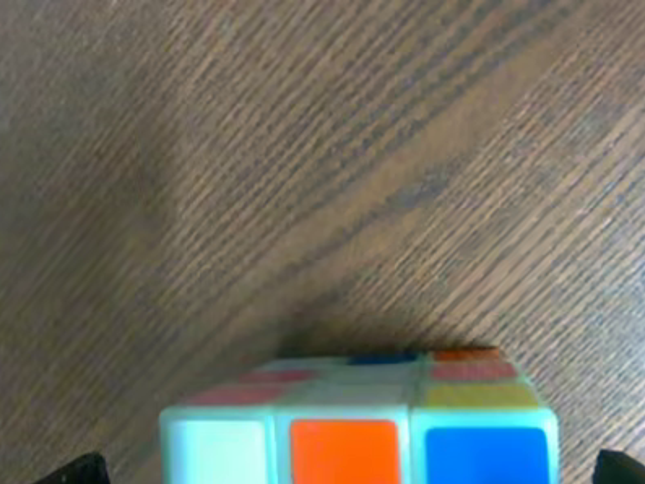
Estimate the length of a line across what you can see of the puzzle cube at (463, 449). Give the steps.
Physical size ≈ 1.8 cm
Edge pixels: (413, 449), (558, 449)
Size in the image = 558 - 413 = 145 px
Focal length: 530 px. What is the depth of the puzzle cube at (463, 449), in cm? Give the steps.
Depth = focal length * physical size / size in the image = 530 * 1.8 / 145 = 6.6 cm
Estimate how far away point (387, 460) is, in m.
0.07
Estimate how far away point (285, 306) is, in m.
0.13
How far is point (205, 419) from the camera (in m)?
0.08
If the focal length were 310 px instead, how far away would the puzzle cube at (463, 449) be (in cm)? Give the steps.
Depth = focal length * physical size / size in the image = 310 * 1.8 / 145 = 3.8 cm
